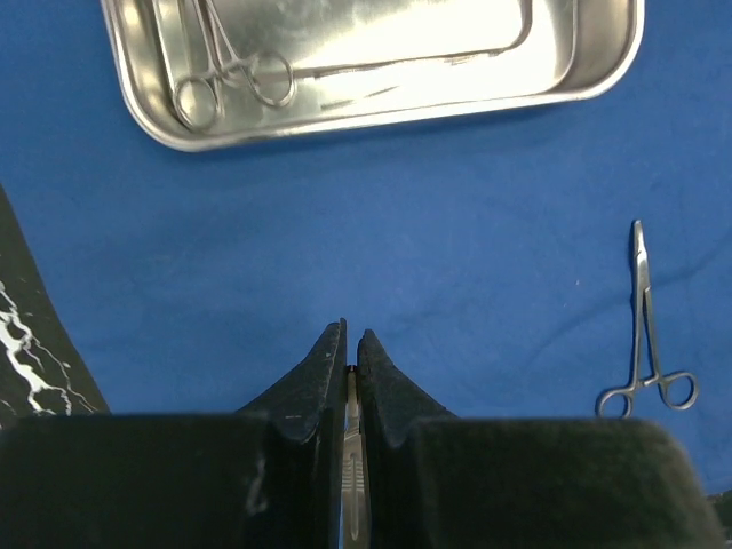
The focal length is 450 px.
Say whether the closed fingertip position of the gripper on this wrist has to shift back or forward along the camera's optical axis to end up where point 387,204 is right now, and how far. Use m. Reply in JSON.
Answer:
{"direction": "forward", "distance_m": 0.108}

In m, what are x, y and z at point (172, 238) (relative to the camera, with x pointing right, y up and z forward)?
(-0.105, 0.022, 0.253)

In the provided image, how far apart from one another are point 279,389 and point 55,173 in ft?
0.74

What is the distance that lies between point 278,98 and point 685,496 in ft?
0.81

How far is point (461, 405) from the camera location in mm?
292

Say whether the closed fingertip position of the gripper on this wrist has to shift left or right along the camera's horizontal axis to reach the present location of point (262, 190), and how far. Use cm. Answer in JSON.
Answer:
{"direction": "left", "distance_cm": 5.1}

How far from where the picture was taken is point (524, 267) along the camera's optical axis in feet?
0.89

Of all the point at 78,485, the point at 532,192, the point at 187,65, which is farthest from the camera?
the point at 532,192

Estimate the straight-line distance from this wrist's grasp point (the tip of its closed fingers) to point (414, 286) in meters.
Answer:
0.13

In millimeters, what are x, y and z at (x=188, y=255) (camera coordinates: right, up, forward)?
(-97, 12, 256)

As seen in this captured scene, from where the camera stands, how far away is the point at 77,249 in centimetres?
25.0

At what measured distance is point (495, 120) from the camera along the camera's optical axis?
0.25 meters

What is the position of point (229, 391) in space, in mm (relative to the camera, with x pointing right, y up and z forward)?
(-80, -71, 279)

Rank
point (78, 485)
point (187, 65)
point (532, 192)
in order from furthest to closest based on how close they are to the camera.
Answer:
point (532, 192), point (187, 65), point (78, 485)

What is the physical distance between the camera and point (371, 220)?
0.849 ft

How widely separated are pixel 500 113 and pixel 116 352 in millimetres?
263

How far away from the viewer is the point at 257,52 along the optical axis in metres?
0.23

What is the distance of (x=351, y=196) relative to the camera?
25.5 centimetres

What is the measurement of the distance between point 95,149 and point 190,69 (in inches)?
2.65

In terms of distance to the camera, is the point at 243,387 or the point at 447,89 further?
the point at 243,387

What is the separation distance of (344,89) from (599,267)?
0.19 meters

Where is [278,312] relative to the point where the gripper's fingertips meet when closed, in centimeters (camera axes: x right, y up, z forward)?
(-4.5, -0.2, 11.9)

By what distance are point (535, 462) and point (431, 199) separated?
0.24 metres

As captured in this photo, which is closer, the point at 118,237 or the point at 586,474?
the point at 586,474

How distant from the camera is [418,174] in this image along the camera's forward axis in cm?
25.4

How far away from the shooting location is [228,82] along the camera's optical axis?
23.8 cm

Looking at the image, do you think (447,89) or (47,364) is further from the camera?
(47,364)
